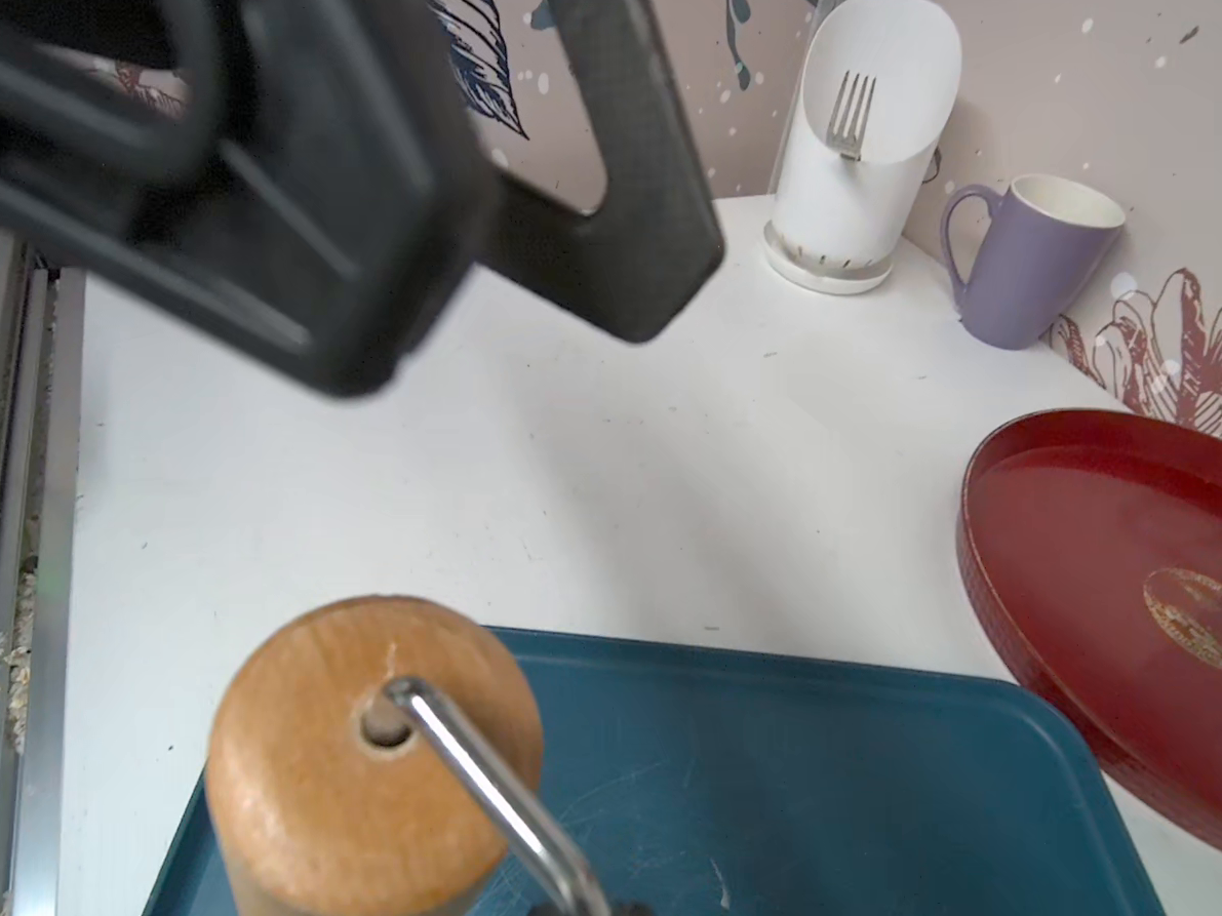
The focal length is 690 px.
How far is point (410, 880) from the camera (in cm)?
7.8
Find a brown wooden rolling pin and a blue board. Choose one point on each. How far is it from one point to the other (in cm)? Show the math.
Brown wooden rolling pin: at (360, 845), depth ≈ 7.7 cm
Blue board: at (880, 815), depth ≈ 29.6 cm
Offset across the image ≈ 16.8 cm
Depth offset = 29.6 - 7.7 = 21.9 cm
Total distance = √(offset across the image² + depth offset²) = √(16.8² + 21.9²) = 27.6 cm
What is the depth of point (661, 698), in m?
0.320
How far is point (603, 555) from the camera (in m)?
0.376
